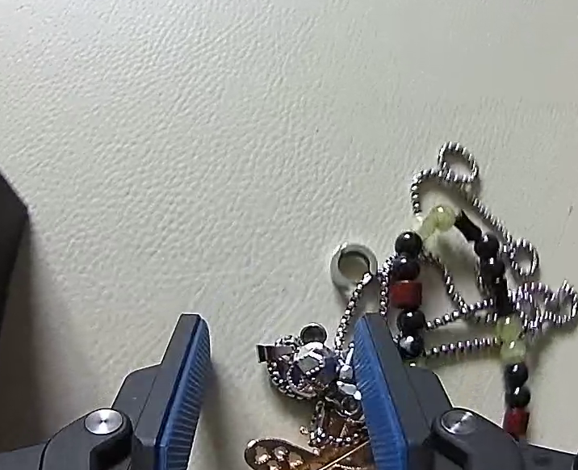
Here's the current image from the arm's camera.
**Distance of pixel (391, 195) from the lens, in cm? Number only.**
15.0

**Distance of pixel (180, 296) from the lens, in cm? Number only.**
13.2

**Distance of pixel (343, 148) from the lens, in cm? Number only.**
15.3

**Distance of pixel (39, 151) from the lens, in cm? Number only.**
13.7

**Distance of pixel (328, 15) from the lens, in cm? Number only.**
16.9

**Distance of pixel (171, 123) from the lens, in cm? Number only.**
14.7

